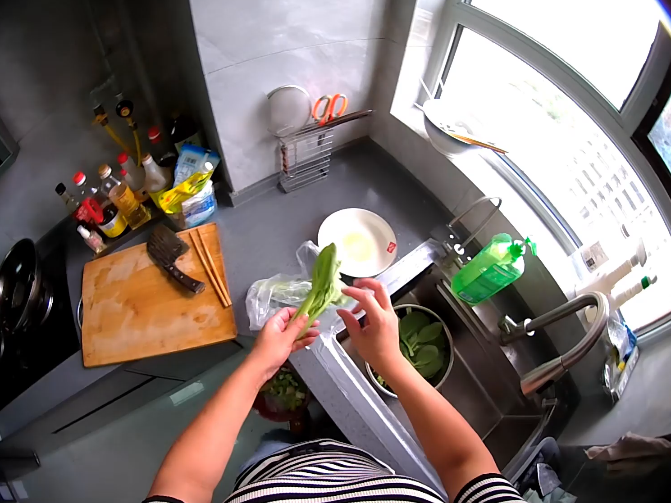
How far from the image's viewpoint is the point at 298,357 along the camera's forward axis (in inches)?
23.50

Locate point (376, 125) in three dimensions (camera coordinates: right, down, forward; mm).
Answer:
(140, -410, 836)

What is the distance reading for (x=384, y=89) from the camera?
28.53 inches

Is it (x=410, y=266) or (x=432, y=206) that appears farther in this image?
(x=432, y=206)

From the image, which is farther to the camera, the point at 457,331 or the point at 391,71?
the point at 457,331

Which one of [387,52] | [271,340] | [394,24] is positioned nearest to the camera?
[271,340]

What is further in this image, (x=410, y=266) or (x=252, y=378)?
(x=410, y=266)

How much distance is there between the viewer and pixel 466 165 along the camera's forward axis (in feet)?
2.271

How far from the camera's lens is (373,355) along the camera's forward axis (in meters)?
0.395

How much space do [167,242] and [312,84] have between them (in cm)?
57.2

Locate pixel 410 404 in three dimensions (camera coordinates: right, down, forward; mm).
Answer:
(114, 222, 353)

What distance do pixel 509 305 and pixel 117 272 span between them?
1.128 m

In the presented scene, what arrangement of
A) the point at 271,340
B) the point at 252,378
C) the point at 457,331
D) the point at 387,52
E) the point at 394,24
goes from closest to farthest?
the point at 252,378 < the point at 271,340 < the point at 394,24 < the point at 387,52 < the point at 457,331

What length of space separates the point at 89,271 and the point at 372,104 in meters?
1.035

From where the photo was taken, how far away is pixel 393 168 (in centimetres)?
90.5

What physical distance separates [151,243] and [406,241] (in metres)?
0.731

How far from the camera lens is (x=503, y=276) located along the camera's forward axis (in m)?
0.552

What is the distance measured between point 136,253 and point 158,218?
0.418 feet

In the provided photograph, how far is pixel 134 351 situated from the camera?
51.7 centimetres

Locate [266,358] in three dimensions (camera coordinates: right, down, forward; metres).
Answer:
(-0.101, 0.158, 0.381)

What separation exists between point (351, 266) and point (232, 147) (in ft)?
1.451

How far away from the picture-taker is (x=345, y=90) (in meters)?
0.690

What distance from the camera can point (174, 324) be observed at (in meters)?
0.575
